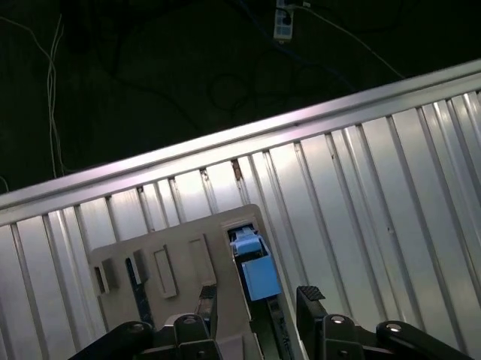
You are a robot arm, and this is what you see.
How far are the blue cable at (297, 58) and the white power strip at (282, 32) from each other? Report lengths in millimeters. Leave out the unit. 119
